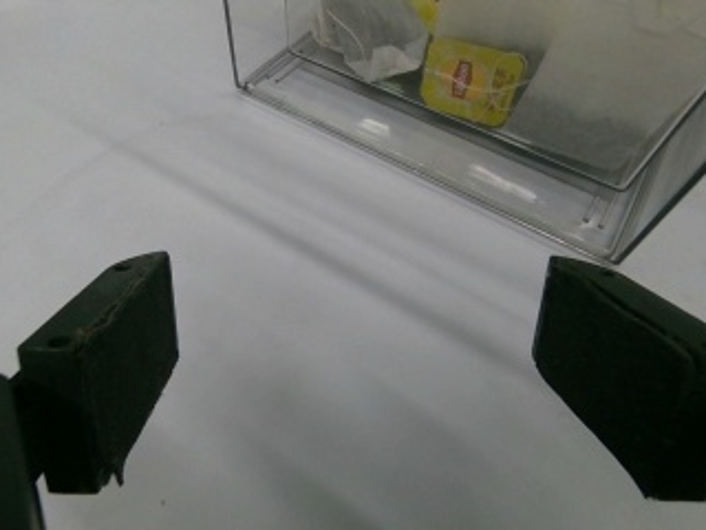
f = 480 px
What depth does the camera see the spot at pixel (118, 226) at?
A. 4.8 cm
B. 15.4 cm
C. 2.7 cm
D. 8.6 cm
B
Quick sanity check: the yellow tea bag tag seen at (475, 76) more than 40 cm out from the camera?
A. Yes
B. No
B
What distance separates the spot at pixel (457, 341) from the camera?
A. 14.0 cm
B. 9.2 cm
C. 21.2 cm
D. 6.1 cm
A
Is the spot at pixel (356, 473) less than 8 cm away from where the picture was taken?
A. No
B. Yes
A
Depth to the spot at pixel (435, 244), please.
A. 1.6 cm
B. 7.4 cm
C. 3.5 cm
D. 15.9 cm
D
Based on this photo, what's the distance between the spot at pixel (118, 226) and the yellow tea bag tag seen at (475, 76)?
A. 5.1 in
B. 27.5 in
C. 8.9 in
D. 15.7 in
A
